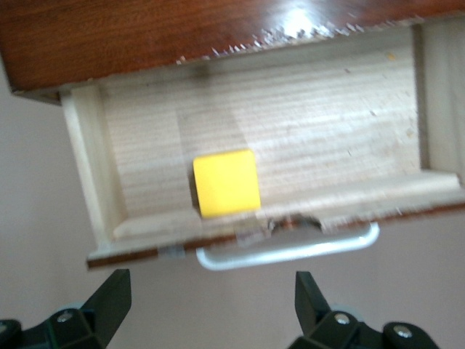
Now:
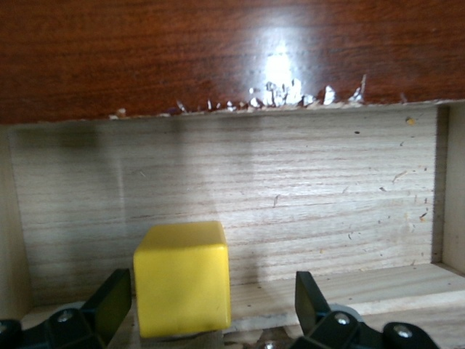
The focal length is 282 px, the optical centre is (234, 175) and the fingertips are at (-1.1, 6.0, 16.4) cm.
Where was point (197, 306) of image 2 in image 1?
[237, 192]
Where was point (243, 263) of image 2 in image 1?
[269, 179]
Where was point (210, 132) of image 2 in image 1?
[235, 83]
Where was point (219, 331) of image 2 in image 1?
[253, 213]
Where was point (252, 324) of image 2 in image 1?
[276, 209]
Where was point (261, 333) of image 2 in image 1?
[283, 214]
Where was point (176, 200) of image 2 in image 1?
[216, 135]
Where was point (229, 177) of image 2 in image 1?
[252, 115]
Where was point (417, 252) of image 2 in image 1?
[407, 161]
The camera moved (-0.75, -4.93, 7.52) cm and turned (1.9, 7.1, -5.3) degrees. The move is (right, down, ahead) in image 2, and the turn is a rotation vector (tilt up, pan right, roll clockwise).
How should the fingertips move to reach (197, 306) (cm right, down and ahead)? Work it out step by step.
In image 1: (237, 192)
Lens distortion: small
Corrected for the turn = (237, 192) rotated by (-1.9, -7.1, 5.3) degrees = (200, 200)
Shift in y = 200 - 306 = -106 px
Pixels from centre = 200 - 175 = 25 px
Depth = (focal length × move down - pixels from centre × move ahead) / shift = (282 × (-4.93) - 25 × 7.52) / (-106) = (-1390.26 - 188) / (-106) = -1578.26 / (-106) = 14.9 cm
Right of the camera = (x - centre x) × depth / focal length = (197 - 234) × 14.9 / 282 = -2.0 cm
Down from the camera = (y - centre y) × depth / focal length = (306 - 175) × 14.9 / 282 = 6.9 cm
From the fingertips = (right, down, depth) - fingertips = (-2.0, 6.9, 14.9) - (-1.1, 6.0, 16.4) = (-0.9, 0.9, -1.5) cm
Between the fingers? yes
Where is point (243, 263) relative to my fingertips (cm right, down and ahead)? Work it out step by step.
In image 1: (269, 179)
Lens distortion: small
Corrected for the turn = (269, 179) rotated by (-1.9, -7.1, 5.3) degrees = (233, 190)
Shift in y = 190 - 263 = -73 px
Pixels from centre = 190 - 175 = 15 px
Depth = (focal length × move down - pixels from centre × move ahead) / shift = (282 × (-4.93) - 15 × 7.52) / (-73) = (-1390.26 - 112.8) / (-73) = -1503.06 / (-73) = 20.6 cm
Right of the camera = (x - centre x) × depth / focal length = (243 - 234) × 20.6 / 282 = 0.7 cm
Down from the camera = (y - centre y) × depth / focal length = (263 - 175) × 20.6 / 282 = 6.4 cm
From the fingertips = (right, down, depth) - fingertips = (0.7, 6.4, 20.6) - (-1.1, 6.0, 16.4) = (1.8, 0.4, 4.2) cm
Between the fingers? no
